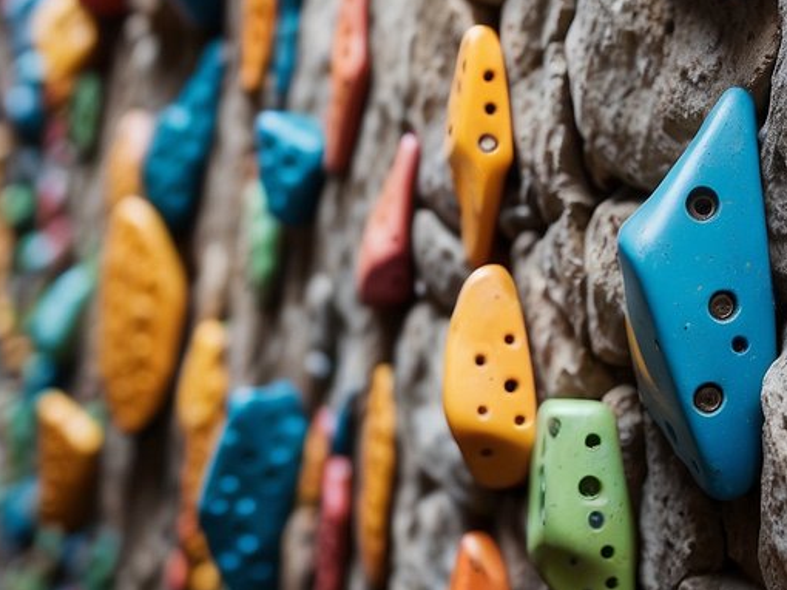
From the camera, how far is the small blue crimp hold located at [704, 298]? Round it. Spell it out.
Twenty-one inches
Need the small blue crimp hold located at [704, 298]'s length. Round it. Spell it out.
Seven inches
